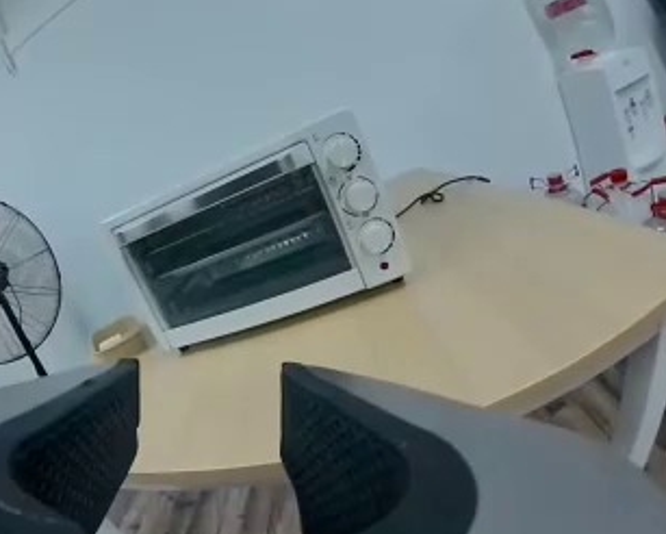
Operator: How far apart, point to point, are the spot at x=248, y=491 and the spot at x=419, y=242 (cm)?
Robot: 49.6 cm
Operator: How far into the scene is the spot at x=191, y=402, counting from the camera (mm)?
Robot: 413 mm
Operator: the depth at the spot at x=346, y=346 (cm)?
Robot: 44.5 cm
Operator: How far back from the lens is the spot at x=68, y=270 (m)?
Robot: 1.339 m
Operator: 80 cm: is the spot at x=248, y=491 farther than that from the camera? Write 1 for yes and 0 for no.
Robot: 0
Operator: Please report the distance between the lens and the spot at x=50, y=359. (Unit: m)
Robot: 1.536 m
